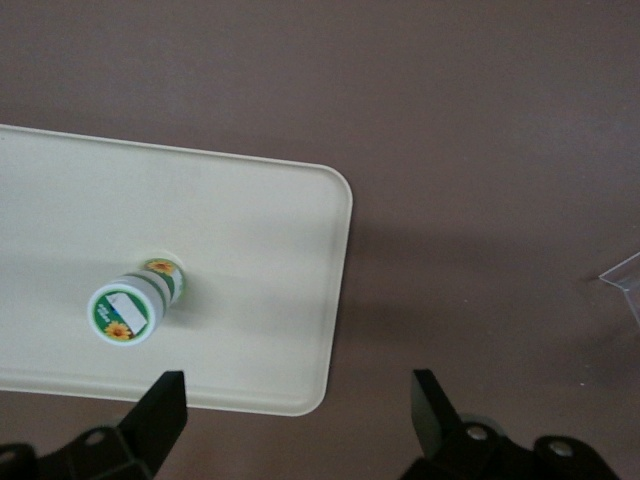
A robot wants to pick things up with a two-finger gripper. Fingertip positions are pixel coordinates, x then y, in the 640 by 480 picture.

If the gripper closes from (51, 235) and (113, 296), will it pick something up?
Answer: No

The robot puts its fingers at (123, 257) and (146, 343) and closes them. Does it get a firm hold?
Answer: Yes

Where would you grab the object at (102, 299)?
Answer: [[105, 269], [169, 332]]

